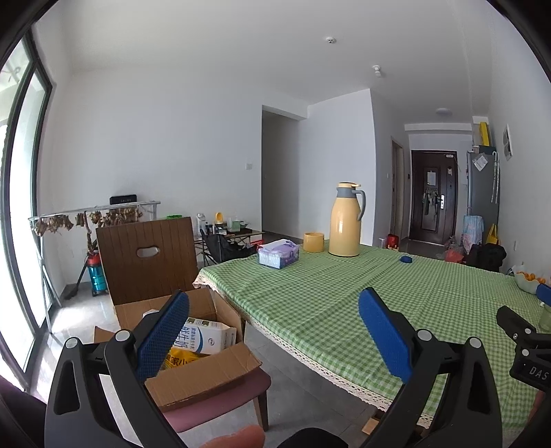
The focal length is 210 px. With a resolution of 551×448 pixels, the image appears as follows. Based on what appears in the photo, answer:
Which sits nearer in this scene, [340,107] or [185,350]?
[185,350]

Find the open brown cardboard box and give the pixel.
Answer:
(202,365)

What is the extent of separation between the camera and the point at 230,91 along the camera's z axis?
2.59m

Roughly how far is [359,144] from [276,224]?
2.47 m

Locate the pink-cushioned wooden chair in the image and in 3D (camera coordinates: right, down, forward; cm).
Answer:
[220, 403], at (-14.3, 47.2, 42.5)

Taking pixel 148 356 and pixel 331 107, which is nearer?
pixel 148 356

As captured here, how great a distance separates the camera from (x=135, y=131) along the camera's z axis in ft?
6.25

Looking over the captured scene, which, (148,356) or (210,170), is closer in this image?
(148,356)

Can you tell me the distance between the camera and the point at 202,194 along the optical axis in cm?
263.3

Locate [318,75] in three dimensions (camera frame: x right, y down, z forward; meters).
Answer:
(0.652, -2.238, 2.412)

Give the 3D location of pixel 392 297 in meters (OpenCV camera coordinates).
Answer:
(0.327, 0.181, 0.495)

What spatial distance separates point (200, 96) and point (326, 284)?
2.85 m

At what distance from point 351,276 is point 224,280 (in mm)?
408

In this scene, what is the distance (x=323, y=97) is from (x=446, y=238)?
4.00m

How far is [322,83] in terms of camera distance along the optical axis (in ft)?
8.64

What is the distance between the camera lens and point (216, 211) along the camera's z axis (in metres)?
2.79

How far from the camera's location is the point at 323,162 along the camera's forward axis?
3.50 metres

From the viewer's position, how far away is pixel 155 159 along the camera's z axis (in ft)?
7.04

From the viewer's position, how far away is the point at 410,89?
2.18 meters
